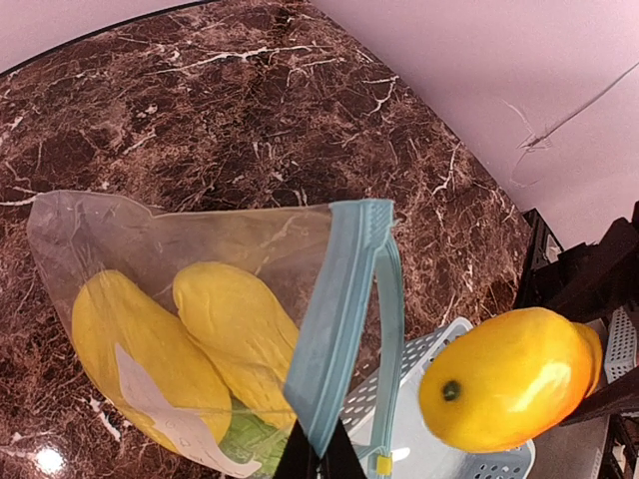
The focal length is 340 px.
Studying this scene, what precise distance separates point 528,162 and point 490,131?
4.12 inches

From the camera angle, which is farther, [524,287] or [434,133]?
[434,133]

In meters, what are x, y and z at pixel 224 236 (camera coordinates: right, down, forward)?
(-0.081, -0.004, 0.314)

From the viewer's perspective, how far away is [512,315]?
0.10 m

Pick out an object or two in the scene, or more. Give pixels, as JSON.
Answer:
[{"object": "green pod", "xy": [250, 444]}]

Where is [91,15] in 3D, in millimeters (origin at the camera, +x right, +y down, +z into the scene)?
(-300, -308, 330)

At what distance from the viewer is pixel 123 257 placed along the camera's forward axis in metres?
0.26

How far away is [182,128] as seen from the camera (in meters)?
0.34

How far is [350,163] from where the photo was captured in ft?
1.42

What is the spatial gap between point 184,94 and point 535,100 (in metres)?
0.60

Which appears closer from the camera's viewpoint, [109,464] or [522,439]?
[522,439]

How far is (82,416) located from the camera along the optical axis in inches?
7.92

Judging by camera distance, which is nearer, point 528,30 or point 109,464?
point 109,464

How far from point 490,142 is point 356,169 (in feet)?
1.28

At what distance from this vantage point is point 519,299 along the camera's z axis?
1.600ft

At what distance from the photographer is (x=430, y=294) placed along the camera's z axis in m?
0.40

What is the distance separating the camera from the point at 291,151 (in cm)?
39.6

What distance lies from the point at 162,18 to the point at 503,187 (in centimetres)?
73.4
